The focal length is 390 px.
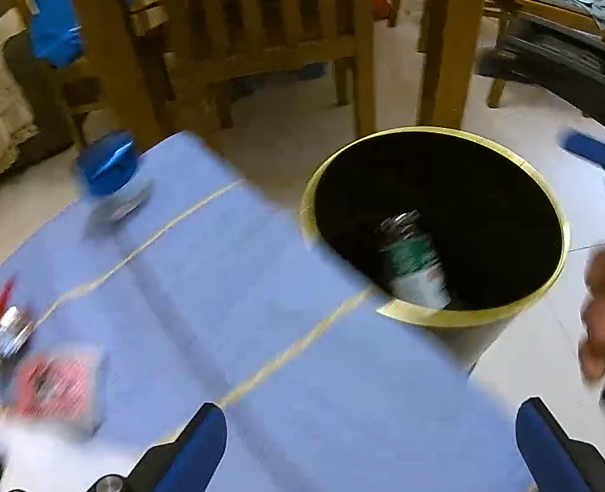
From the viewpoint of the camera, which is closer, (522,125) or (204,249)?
(204,249)

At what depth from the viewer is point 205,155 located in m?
0.364

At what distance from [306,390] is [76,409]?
152 millimetres

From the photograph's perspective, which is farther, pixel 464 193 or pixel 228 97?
pixel 228 97

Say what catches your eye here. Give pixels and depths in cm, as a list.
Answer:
- wrappers [51,383]: 20.4 cm
- bin [546,218]: 32.0 cm

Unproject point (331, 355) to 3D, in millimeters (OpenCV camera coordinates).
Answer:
(16, 63, 217)

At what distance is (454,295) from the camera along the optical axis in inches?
18.50

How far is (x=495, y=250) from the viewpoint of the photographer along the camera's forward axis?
1.382 ft

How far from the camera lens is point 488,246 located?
42.9 centimetres

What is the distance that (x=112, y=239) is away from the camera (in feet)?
1.019

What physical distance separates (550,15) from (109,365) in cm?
133.0

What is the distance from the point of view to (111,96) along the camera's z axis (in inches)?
27.68

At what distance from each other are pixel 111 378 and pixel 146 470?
181 millimetres

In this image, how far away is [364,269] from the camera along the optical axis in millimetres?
456

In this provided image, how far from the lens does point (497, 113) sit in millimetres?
1153

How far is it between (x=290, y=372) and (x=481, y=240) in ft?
1.071

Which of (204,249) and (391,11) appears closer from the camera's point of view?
(204,249)

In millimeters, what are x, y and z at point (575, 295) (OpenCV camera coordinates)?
(603, 95, 701)
